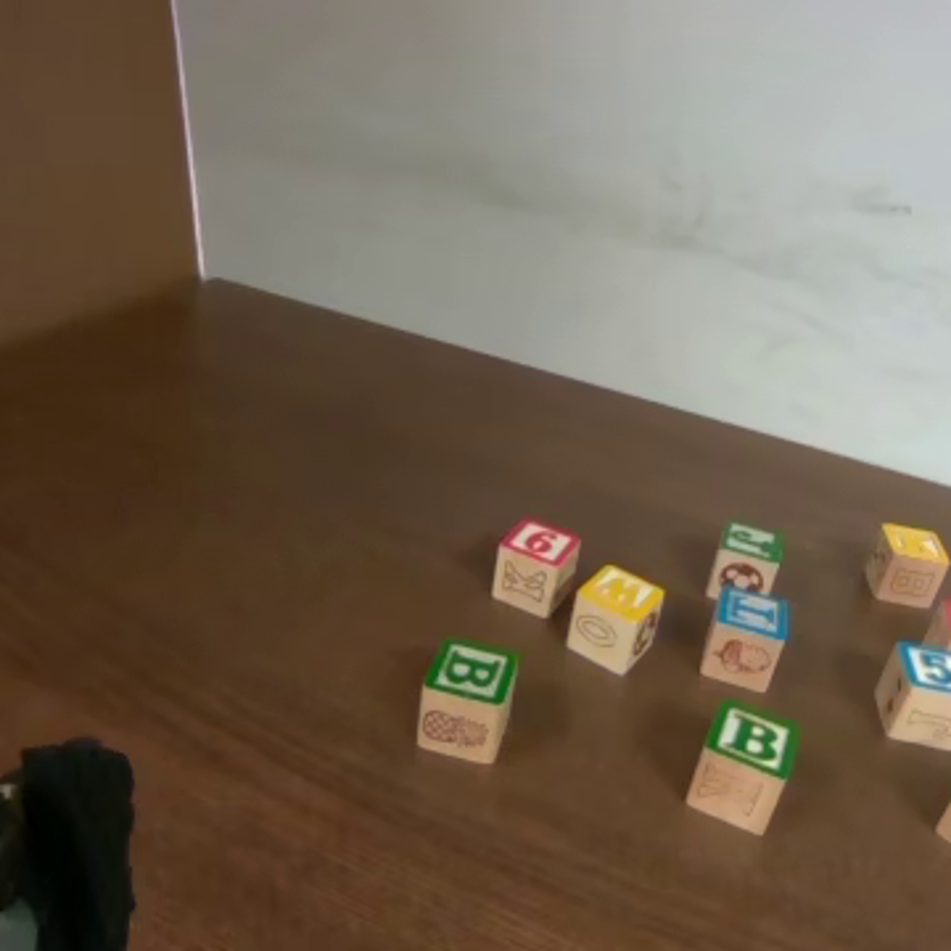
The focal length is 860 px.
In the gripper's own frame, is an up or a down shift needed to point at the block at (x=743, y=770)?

down

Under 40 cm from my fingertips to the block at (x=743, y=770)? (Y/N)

Y

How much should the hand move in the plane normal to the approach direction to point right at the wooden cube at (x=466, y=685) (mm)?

left by 32 mm and down by 132 mm

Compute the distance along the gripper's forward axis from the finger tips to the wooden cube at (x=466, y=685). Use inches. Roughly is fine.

7 in

